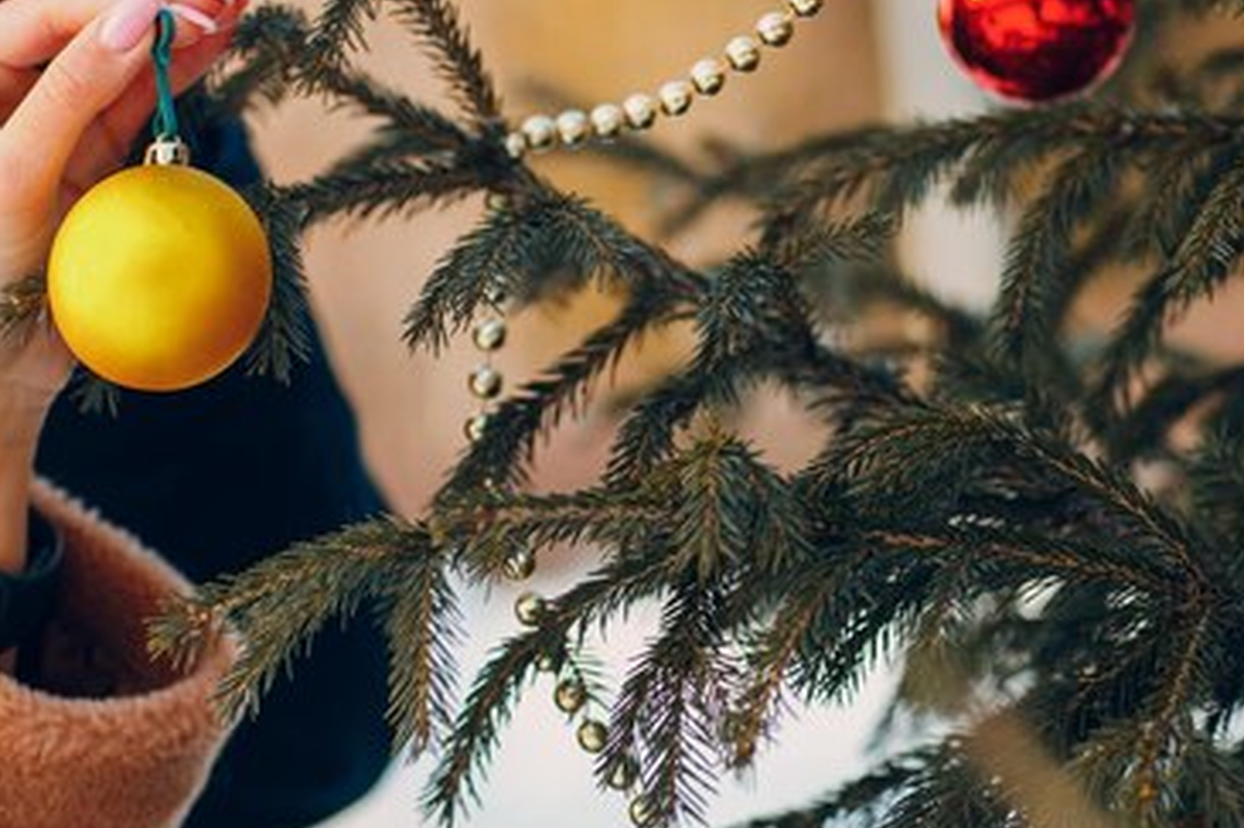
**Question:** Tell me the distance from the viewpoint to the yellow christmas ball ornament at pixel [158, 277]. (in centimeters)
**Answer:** 91

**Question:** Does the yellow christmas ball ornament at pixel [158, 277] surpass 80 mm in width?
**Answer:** No.

